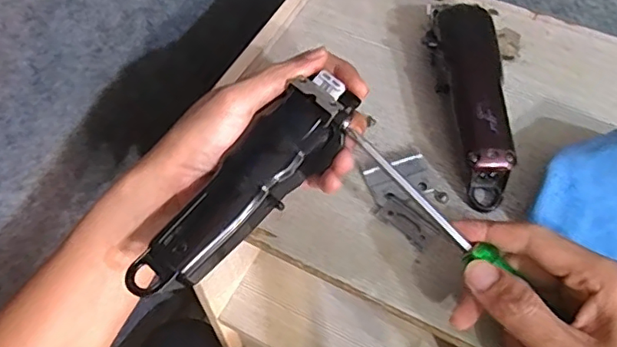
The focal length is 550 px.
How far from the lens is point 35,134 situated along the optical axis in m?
0.468

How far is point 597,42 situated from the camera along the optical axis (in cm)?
45.8

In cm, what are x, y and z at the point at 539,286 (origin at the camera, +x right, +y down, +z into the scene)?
(13.1, 6.5, 31.5)

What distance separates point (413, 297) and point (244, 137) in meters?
0.146

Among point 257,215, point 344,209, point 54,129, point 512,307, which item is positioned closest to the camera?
point 512,307

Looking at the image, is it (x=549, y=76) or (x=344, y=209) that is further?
(x=549, y=76)

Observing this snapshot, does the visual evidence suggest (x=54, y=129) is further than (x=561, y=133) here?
Yes

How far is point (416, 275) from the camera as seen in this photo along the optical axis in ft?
1.170

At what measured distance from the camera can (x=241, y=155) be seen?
34.3 centimetres

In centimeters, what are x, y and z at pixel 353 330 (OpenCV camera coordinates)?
(4.9, 17.2, 60.8)

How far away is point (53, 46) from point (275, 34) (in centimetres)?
18.0

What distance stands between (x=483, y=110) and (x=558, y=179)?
0.215ft

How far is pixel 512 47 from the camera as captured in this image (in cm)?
46.3

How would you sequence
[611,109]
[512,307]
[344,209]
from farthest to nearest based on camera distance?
1. [611,109]
2. [344,209]
3. [512,307]

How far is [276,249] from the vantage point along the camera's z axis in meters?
0.374

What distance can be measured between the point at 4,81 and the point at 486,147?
1.166 ft

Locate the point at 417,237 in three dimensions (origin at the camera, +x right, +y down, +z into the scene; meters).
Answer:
(0.073, 0.043, 0.372)

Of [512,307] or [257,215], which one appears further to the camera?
[257,215]

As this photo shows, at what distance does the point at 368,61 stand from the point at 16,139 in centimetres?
29.5

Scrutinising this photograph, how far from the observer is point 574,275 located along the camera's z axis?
0.919ft

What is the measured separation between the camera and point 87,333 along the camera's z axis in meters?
0.356

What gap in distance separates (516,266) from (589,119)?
16.6cm

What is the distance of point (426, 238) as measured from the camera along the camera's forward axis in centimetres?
37.2
